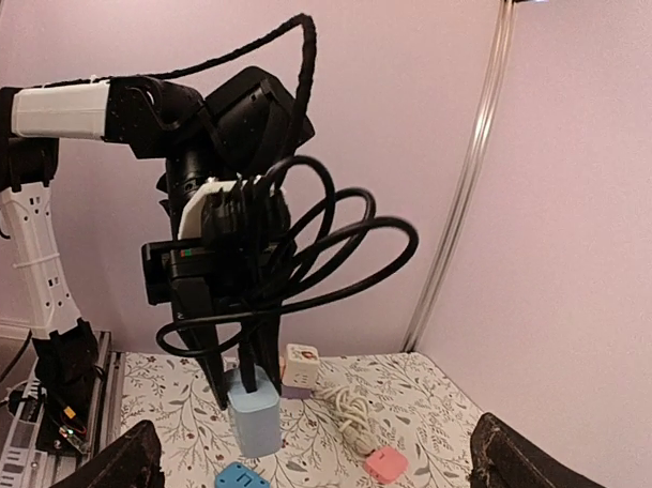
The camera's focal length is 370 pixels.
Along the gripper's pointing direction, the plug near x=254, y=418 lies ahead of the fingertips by 0.07 m.
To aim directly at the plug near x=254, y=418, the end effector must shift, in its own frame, down.
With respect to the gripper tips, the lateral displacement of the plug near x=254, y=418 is 0.03 m to the left.
